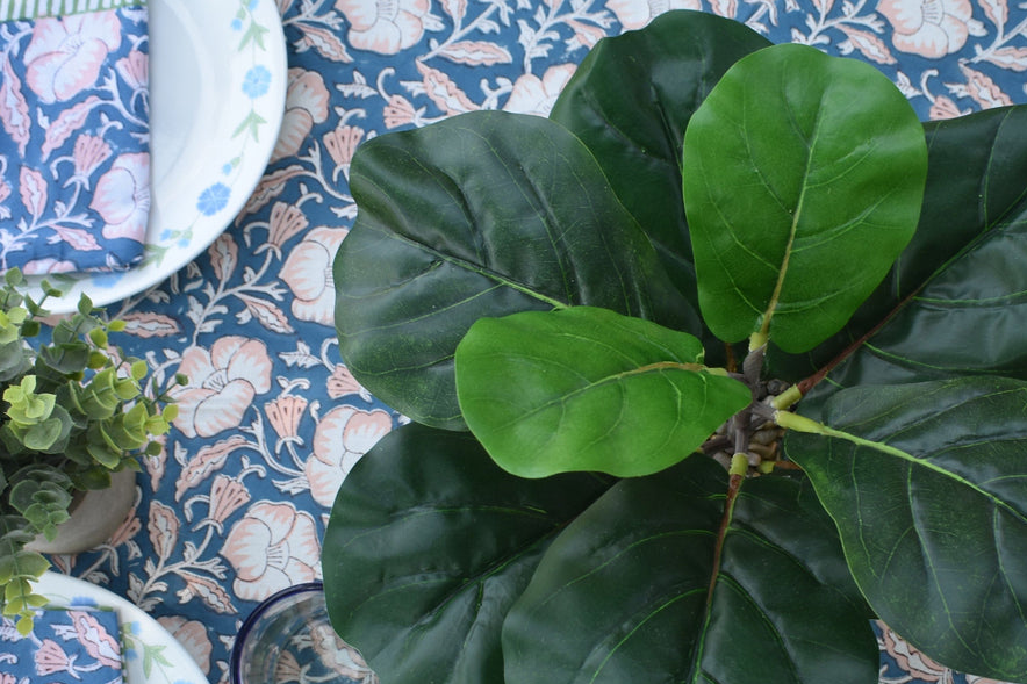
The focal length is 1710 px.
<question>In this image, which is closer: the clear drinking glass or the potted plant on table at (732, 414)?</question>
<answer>the potted plant on table</answer>
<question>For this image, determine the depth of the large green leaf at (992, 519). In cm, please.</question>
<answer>approx. 64.6cm</answer>
